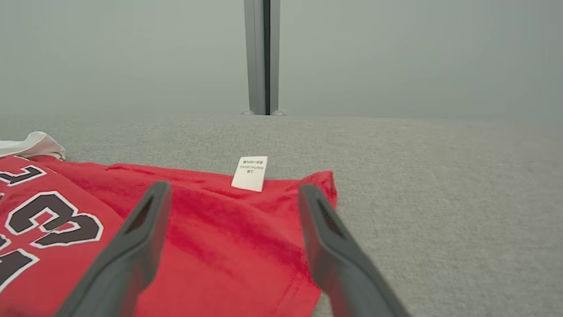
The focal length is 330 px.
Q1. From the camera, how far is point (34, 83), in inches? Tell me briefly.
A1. Judging by eye, point (34, 83) is 28.8 in from the camera.

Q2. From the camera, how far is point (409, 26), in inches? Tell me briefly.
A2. Judging by eye, point (409, 26) is 24.3 in from the camera.

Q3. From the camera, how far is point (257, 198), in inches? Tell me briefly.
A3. Judging by eye, point (257, 198) is 9.7 in from the camera.

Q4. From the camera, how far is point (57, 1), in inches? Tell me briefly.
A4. Judging by eye, point (57, 1) is 24.9 in from the camera.

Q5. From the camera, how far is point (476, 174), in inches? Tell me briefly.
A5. Judging by eye, point (476, 174) is 11.9 in from the camera.

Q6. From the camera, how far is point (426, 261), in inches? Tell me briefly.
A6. Judging by eye, point (426, 261) is 8.5 in from the camera.

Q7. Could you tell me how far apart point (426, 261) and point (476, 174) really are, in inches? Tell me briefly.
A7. Point (426, 261) and point (476, 174) are 5.0 in apart.

